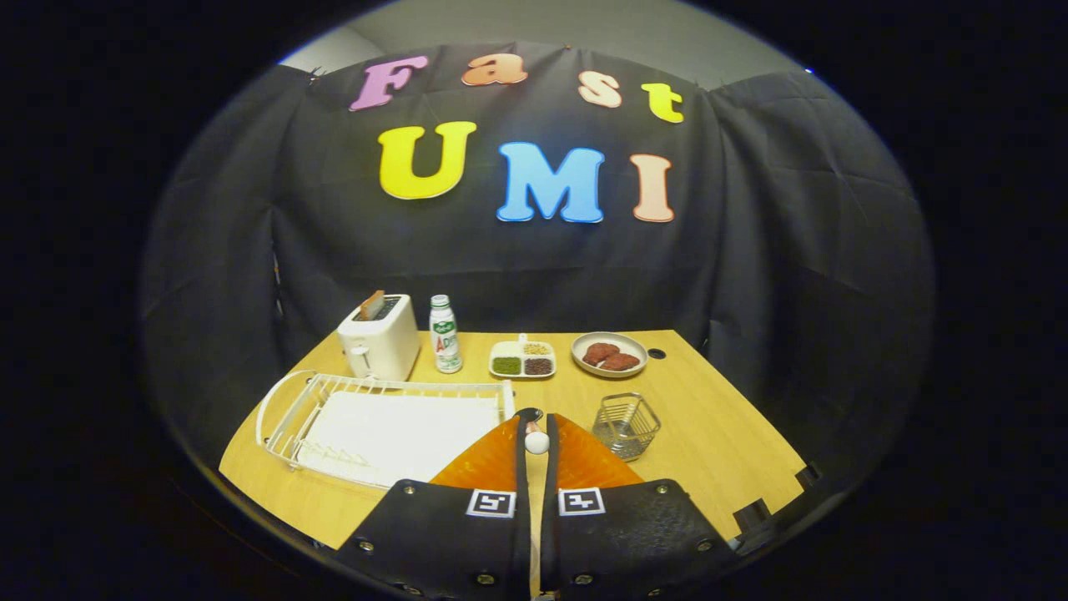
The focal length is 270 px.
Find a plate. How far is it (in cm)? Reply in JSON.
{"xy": [628, 345], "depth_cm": 70.3}
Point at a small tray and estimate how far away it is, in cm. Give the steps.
Pixel: (513, 347)
Edge pixels: (490, 355), (555, 355)
Size in the image = 555 - 490 = 65 px
Physical size ~ 15.7 cm
Depth = focal length * physical size / size in the image = 270 * 15.7 / 65 = 65.2 cm
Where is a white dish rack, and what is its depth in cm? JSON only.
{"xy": [369, 431], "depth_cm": 36.7}
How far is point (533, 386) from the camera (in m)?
0.559
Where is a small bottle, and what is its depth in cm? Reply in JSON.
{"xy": [443, 320], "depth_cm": 52.6}
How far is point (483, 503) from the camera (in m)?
0.060
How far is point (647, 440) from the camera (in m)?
0.329
